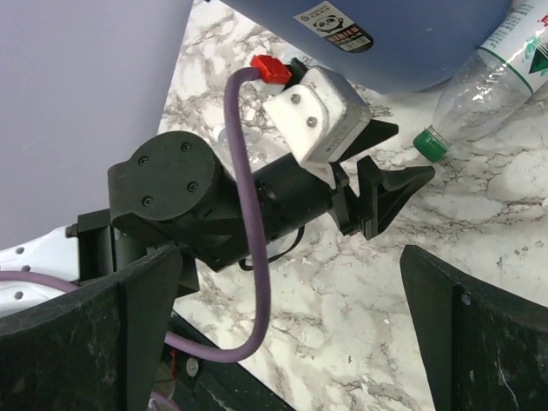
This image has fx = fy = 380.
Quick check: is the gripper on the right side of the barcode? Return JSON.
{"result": false}
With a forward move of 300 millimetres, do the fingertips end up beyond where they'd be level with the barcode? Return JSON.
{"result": true}
